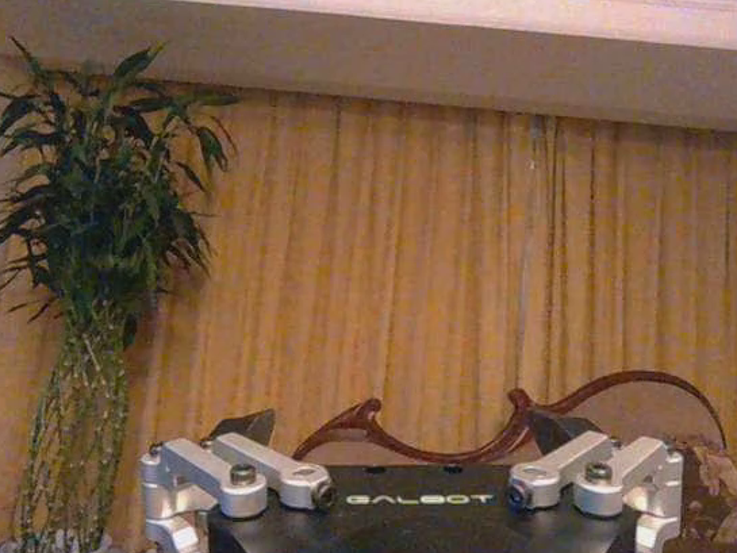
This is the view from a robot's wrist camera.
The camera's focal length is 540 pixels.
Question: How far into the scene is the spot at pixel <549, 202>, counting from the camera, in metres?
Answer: Somewhere near 2.682 m.

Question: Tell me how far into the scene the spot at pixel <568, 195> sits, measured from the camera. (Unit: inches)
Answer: 105.9 in from the camera.

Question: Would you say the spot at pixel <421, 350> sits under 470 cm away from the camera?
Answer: Yes.

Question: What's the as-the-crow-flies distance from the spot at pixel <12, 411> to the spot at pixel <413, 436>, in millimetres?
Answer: 1876 mm or so.

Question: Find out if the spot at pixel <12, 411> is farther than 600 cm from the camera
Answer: No.

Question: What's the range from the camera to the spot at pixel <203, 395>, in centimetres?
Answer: The depth is 250.2 cm.

